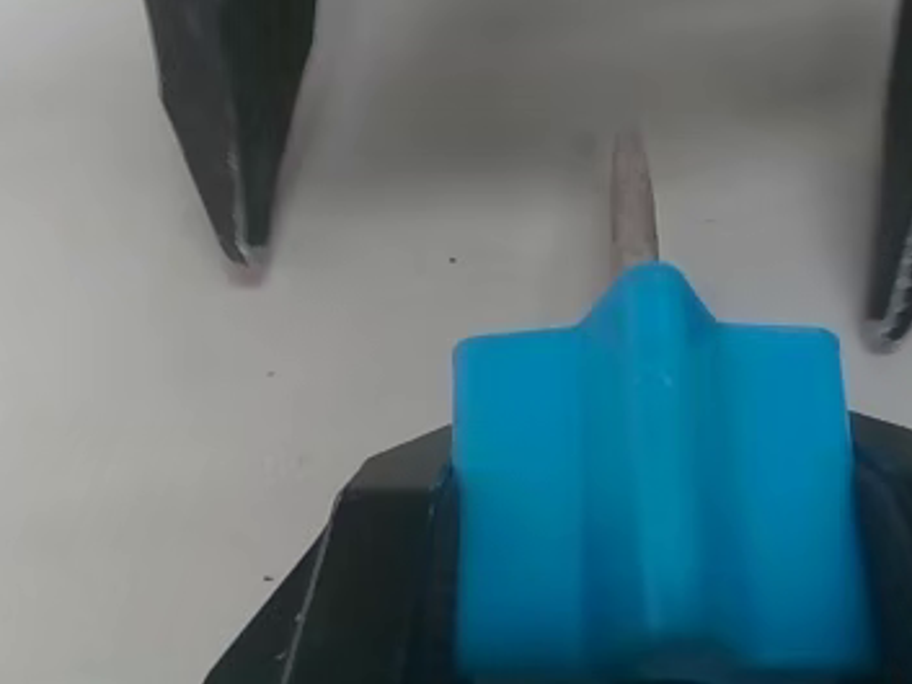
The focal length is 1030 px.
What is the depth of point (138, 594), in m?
0.093
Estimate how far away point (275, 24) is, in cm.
11.2
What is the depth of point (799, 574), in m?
0.073
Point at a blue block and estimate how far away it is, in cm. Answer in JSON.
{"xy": [657, 463], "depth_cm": 7.1}
